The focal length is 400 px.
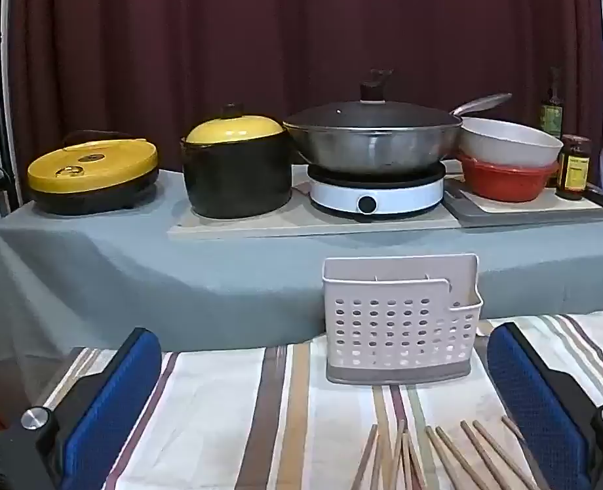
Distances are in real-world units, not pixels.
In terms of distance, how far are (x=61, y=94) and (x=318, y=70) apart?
76.4 cm

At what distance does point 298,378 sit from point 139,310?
31.7 cm

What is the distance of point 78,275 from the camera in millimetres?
650

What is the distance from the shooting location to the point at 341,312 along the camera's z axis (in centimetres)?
44.7

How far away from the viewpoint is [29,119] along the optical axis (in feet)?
3.133

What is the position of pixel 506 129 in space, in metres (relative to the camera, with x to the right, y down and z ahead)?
(0.455, -0.252, 0.782)

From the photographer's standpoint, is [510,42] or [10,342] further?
[510,42]

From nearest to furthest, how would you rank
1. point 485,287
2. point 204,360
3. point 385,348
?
point 385,348, point 204,360, point 485,287

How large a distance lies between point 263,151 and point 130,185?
0.890 feet

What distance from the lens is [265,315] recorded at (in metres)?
0.618

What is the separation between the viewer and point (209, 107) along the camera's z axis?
104.6 centimetres

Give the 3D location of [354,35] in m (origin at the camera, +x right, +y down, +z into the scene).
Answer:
(0.133, -0.539, 0.929)

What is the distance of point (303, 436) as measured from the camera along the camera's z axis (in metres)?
0.404

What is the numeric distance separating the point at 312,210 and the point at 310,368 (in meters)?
0.331

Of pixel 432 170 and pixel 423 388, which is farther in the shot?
pixel 432 170

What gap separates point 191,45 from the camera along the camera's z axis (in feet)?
3.220

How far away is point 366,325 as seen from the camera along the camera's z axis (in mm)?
444

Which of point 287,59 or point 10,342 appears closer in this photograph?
point 10,342

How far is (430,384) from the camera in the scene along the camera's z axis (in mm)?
461

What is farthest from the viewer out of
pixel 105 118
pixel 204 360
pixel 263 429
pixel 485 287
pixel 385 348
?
pixel 105 118

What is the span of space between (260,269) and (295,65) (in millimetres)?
647

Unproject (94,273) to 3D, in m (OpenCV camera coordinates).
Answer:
(-0.367, 0.055, 0.643)

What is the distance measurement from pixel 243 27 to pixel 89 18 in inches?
18.53
